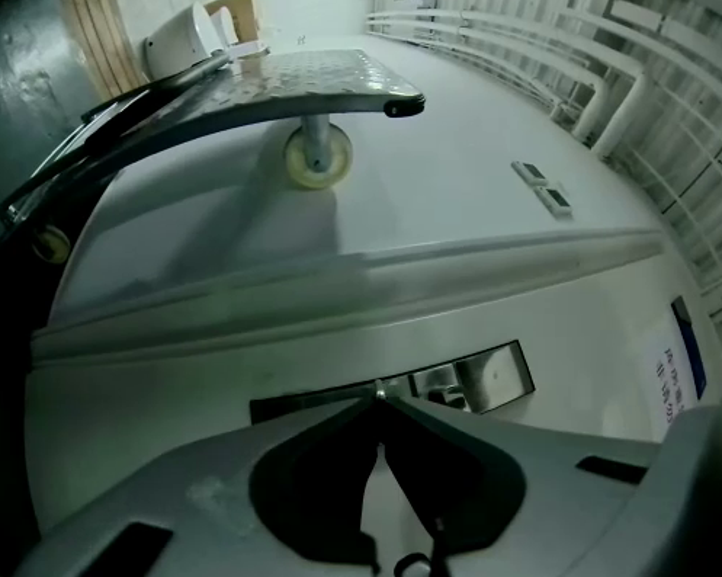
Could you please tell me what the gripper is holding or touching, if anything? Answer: It doesn't appear to be holding anything.
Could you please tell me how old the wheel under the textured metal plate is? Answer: I'm afraid the wheel's age can't be told from this photo.
What is the distance between the camera and the spot at pixel (253, 358)? Answer in cm. Answer in JSON. Answer: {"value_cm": 23.8}
which is deeper the spot at pixel (427, 159) or the spot at pixel (217, 304)
Answer in JSON. Answer: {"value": "spot at pixel (427, 159)"}
If I'm looking through this camera, how far away is the lock plate near (480, 377)? Answer in cm. Answer in JSON. Answer: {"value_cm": 21.2}
How far from the camera would you say the spot at pixel (437, 170) is? Answer in cm. Answer in JSON. Answer: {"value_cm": 44.3}
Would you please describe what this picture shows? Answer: A wide-angle view past a gripper with dark fingertips shows a large pale panel with a recessed metal fitting, a textured metal plate with a wheel beneath it, and white pipes along a corrugated wall.
